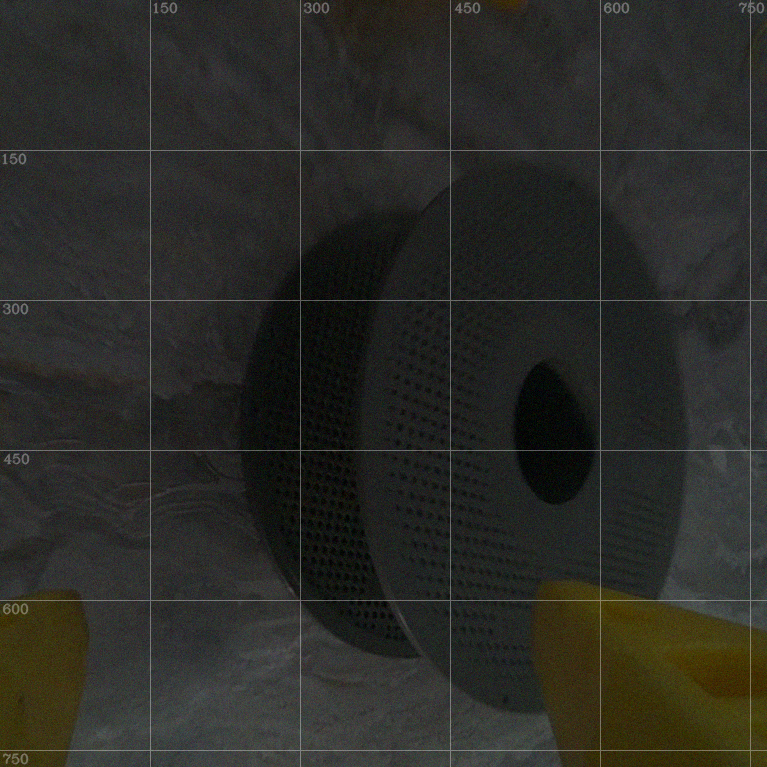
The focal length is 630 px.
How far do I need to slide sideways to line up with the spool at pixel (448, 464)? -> 4.5 cm right.
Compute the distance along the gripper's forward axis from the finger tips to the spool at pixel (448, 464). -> About 9.7 cm.
